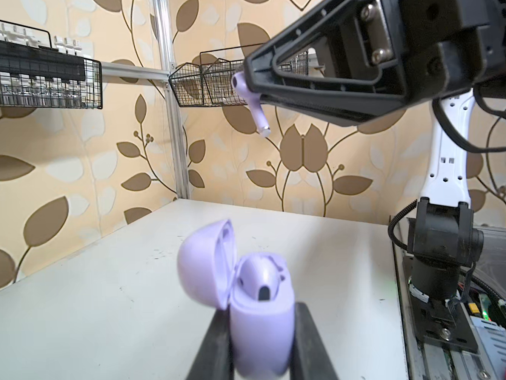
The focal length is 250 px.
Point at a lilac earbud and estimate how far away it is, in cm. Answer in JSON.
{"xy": [252, 99], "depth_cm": 13.6}
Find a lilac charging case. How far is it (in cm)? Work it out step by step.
Location: (224, 283)
Edge pixels: (203, 227), (289, 358)
Size in pixels = √((289 − 203)² + (358 − 227)²) = 157 px
True size ≈ 4.8 cm
Distance from the camera = focal length × true size ÷ size in pixels = 250 × 4.8 ÷ 157 = 7.6 cm
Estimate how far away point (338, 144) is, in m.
0.720
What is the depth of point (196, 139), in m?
0.919
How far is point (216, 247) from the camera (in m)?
0.087
